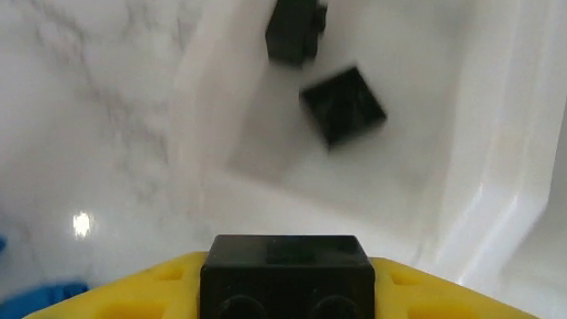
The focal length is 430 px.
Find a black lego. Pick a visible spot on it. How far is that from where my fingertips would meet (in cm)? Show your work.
Where the fingertips would meet: pixel (287, 280), depth ≈ 9.3 cm
Black lego: pixel (287, 314), depth ≈ 7.4 cm
Ahead = object depth - fingertip depth = 7.4 - 9.3 = -1.9 cm
Right of the fingertips ≈ 0.0 cm
Down from the fingertips ≈ -0.2 cm
Straight-line distance = √(ahead² + right² + down²) = √((-1.9)² + 0.0² + (-0.2)²) = 1.9 cm
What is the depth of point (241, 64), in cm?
20.2
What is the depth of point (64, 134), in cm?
23.4
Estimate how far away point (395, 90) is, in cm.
23.1
